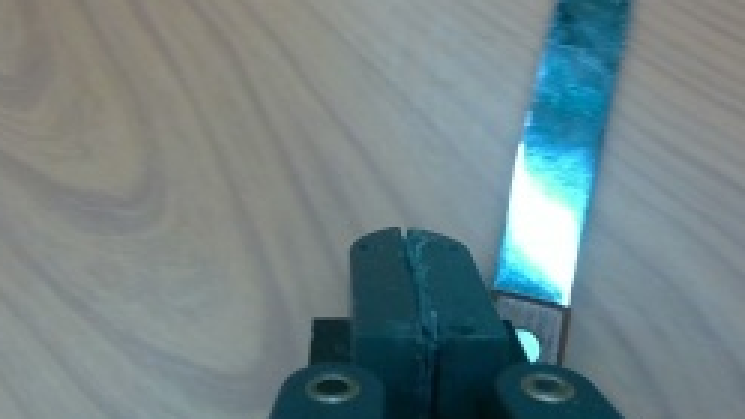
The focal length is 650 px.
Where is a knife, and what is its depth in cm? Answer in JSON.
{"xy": [566, 112], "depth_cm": 12.7}
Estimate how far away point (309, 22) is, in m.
0.146
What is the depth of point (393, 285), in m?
0.085
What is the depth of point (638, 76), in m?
0.128
